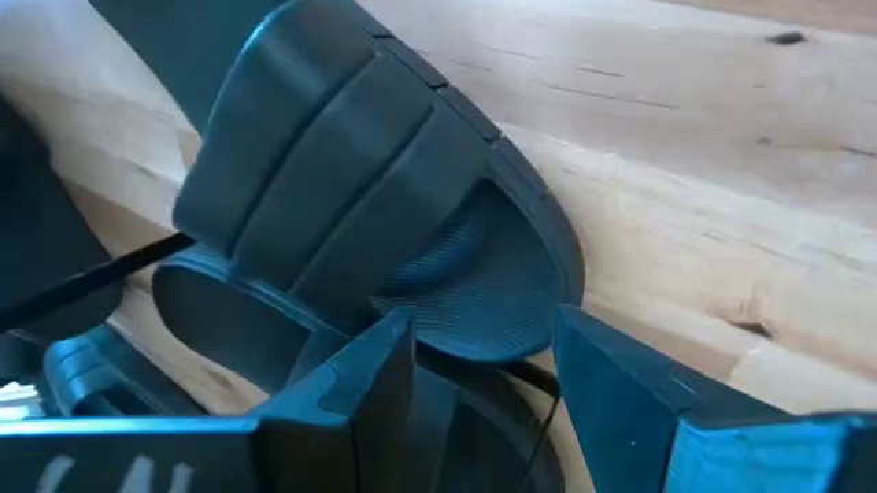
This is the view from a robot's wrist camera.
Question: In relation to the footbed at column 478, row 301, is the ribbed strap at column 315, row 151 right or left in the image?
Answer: left

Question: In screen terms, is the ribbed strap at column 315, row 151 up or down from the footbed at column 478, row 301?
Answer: up

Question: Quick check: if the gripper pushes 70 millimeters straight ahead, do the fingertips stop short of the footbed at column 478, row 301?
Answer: nope

